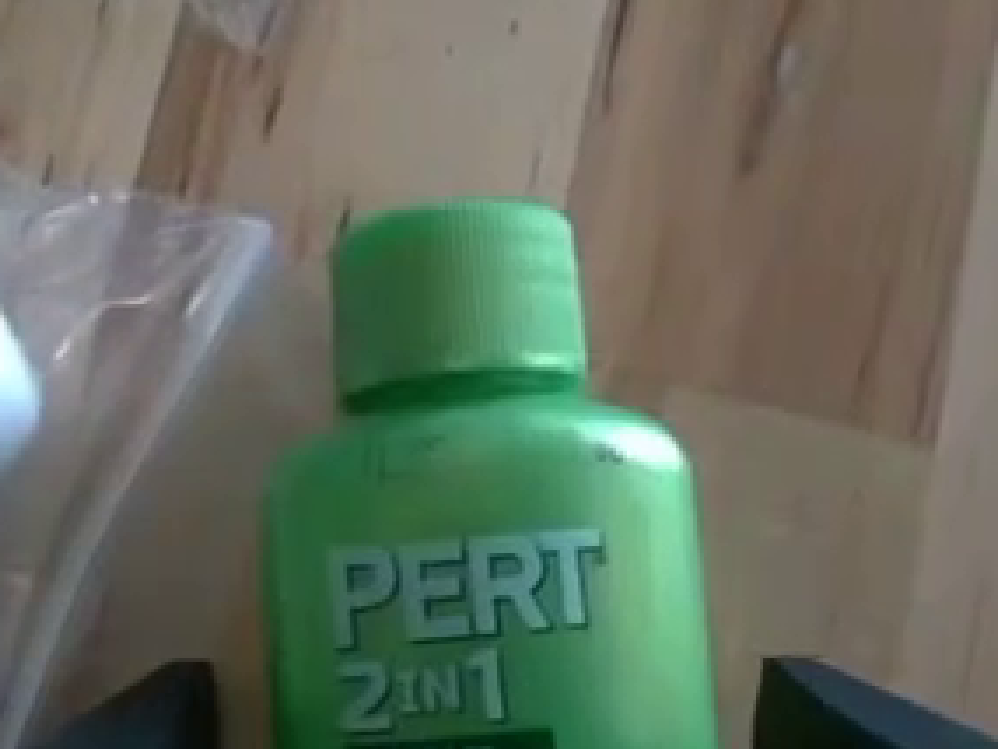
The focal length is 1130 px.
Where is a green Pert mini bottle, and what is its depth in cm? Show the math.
Location: (481, 747)
Edges: (275, 688), (708, 661)
Span in the image = sqrt((708 - 275)**2 + (688 - 661)**2) = 434 px
True span ~ 3.5 cm
Distance = focal length * true span / span in the image = 1130 * 3.5 / 434 = 9.1 cm
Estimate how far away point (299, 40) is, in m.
0.117
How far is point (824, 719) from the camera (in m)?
0.091
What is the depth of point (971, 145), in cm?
12.2
